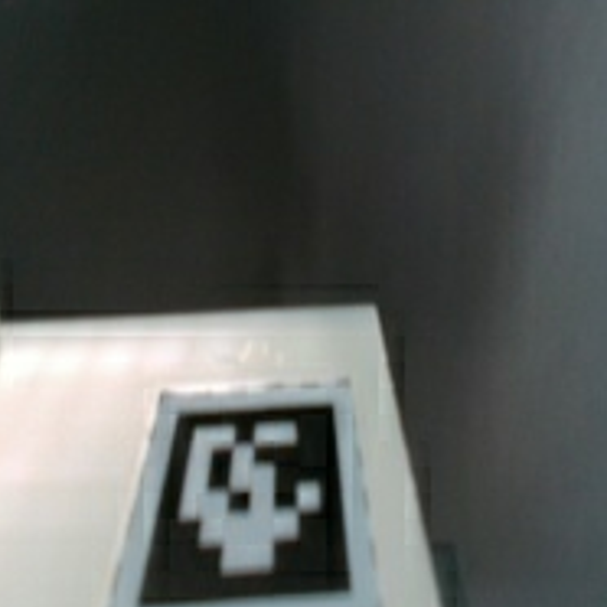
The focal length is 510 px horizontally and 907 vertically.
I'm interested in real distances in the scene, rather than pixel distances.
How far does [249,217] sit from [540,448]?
7.1 centimetres

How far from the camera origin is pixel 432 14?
93 millimetres

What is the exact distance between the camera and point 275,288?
0.102 m

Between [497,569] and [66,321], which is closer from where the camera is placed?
[66,321]

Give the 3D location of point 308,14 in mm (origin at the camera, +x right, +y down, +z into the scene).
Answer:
(1, -29, 91)

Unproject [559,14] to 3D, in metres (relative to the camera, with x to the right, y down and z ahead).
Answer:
(0.047, -0.030, 0.094)

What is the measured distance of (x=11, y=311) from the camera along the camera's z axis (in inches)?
3.90

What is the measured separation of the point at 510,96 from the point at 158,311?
0.234 ft

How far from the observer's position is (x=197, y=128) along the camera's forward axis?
0.309 feet

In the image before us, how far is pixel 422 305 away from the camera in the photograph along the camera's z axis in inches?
4.16

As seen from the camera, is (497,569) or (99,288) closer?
(99,288)

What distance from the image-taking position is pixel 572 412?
11.4 cm

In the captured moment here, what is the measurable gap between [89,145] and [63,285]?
1.7cm

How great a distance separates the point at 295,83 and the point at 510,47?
0.040 meters

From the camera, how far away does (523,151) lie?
3.93 inches

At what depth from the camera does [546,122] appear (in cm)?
9.9

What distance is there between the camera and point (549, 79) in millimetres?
97

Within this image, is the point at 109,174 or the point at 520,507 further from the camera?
the point at 520,507

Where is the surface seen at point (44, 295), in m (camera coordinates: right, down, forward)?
(-0.049, -0.001, 0.099)

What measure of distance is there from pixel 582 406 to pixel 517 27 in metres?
0.051

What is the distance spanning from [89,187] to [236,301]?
29 mm
